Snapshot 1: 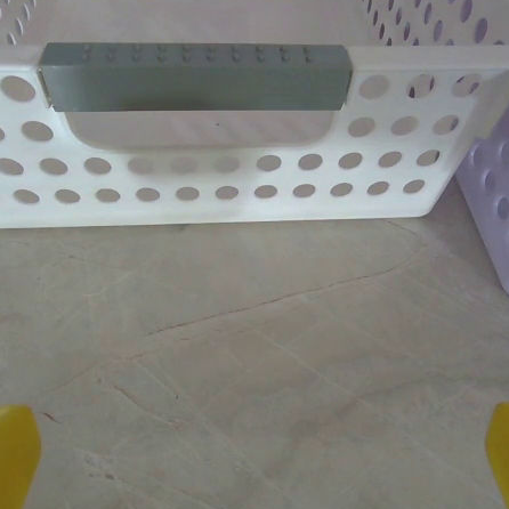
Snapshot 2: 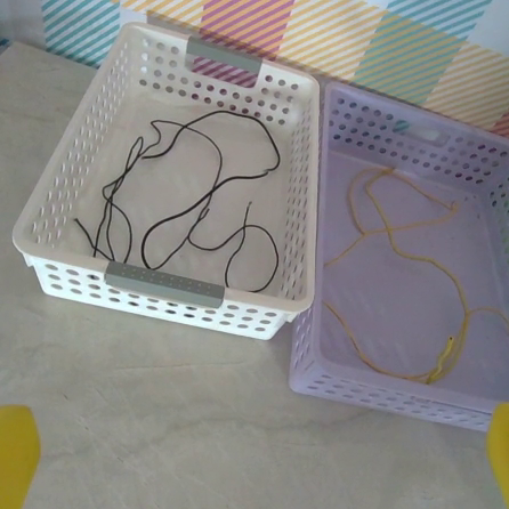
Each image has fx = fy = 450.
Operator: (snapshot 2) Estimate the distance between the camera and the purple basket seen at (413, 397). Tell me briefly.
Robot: Roughly 33.1 cm from the viewpoint.
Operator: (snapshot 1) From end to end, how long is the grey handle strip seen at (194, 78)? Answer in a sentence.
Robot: It measures roughly 8.0 cm.
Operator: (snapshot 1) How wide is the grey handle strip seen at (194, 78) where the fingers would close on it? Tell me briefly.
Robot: Looks like 1.7 cm.
